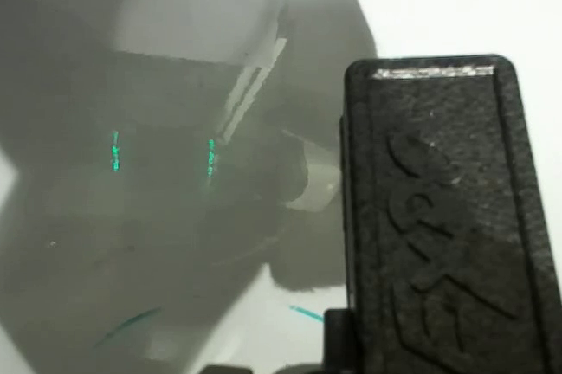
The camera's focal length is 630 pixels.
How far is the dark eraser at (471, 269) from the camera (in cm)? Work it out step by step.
Actual span ≈ 4.8 cm
Endpoints: (349, 291), (550, 256)
Apparent span = √((550 − 349)² + (291 − 256)²) = 204 px
Depth = focal length × actual span / apparent span = 630 × 4.8 / 204 = 14.8 cm
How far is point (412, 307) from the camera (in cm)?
14.2
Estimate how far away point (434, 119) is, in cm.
16.4
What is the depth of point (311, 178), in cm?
29.1
